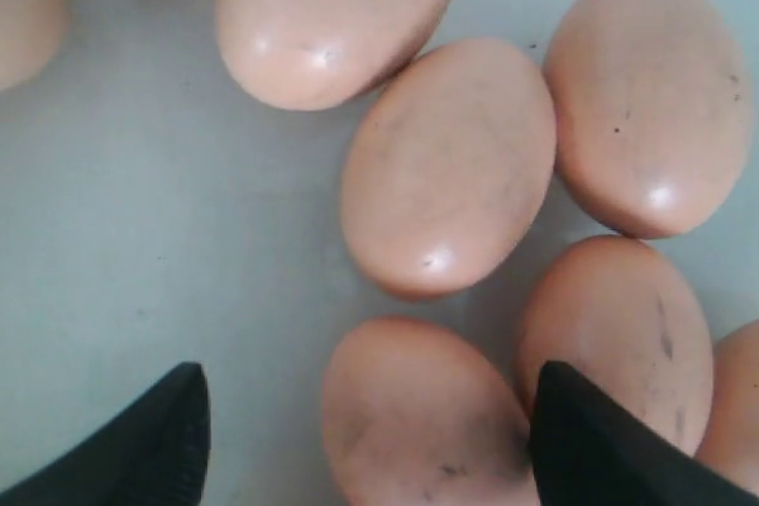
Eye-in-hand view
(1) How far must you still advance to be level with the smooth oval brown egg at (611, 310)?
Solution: That'd be 0.5 in.
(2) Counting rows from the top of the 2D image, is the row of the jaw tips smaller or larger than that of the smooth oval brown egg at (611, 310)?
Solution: The row number is larger for the jaw tips.
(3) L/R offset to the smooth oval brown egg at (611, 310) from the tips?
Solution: Should be 1.9 in to the right.
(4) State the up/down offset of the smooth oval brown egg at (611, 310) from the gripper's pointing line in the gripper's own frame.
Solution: That's 0.5 in up, gripper frame.
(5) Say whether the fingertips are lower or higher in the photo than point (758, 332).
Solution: The fingertips are lower in the photo.
